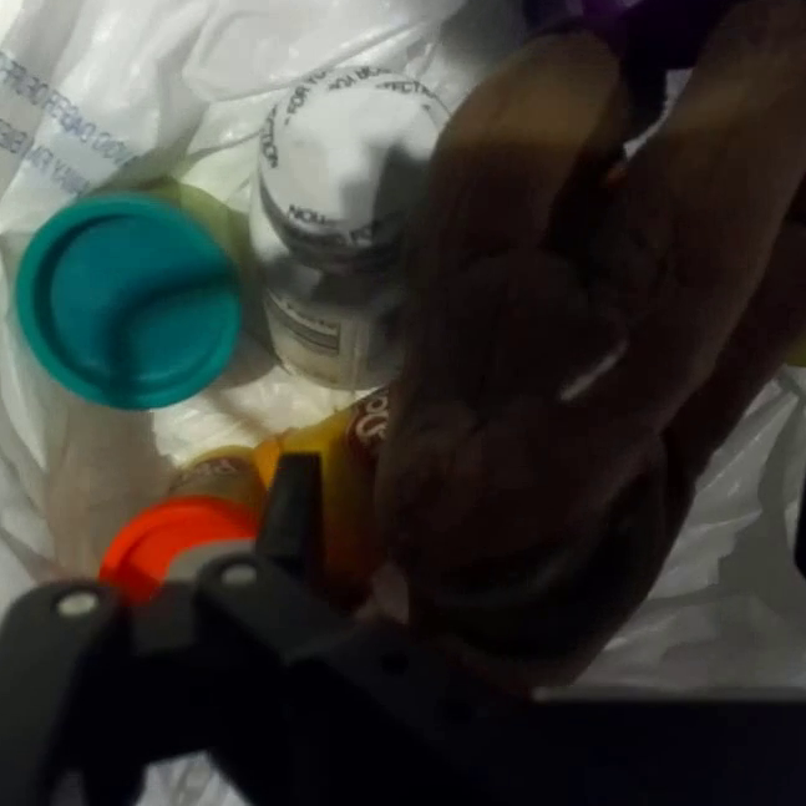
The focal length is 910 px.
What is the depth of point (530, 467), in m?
0.15
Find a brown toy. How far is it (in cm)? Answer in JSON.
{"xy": [512, 345], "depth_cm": 15.0}
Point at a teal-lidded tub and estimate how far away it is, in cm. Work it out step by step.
Position in the image: (126, 303)
Endpoints: (13, 305), (245, 291)
Size in the image = √((245 − 13)² + (305 − 291)²) = 232 px
Real size ≈ 5.1 cm
Distance from the camera = focal length × real size / size in the image = 910 × 5.1 / 232 = 20.0 cm
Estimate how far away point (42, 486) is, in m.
0.24
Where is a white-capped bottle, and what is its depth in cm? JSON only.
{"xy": [345, 177], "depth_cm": 20.3}
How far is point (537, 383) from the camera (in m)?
0.15
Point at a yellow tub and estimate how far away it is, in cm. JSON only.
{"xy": [339, 456], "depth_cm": 24.2}
